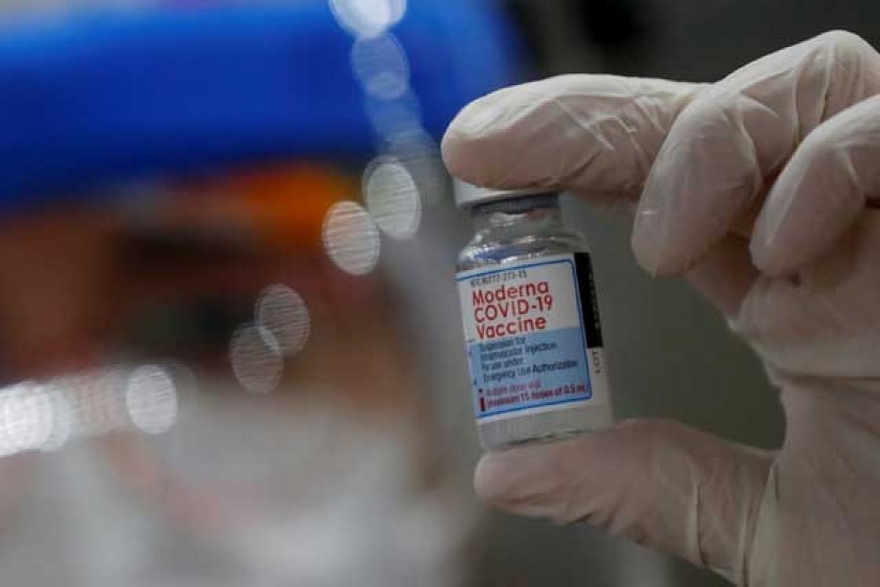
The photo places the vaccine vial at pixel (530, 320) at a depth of 0.34 m.
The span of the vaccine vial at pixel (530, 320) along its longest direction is 0.04 m.
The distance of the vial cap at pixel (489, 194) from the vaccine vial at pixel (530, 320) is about 0.03 m.
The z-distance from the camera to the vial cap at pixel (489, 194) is 0.35 m.
